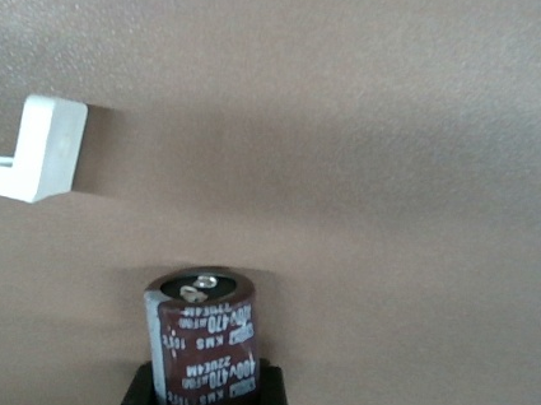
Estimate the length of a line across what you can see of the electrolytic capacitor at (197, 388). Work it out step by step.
True size ~ 2.8 cm
Edges: (156, 391), (259, 384)
Size in the image = sqrt((259 - 156)**2 + (391 - 384)**2) = 103 px
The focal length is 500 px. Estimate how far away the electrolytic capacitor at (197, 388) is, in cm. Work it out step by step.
Distance from the camera = focal length * true size / size in the image = 500 * 2.8 / 103 = 13.6 cm
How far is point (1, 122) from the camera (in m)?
0.14
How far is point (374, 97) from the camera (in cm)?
13.9
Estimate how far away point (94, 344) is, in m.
0.16
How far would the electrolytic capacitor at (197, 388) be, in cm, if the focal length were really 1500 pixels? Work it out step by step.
Distance from the camera = focal length * true size / size in the image = 1500 * 2.8 / 103 = 40.8 cm
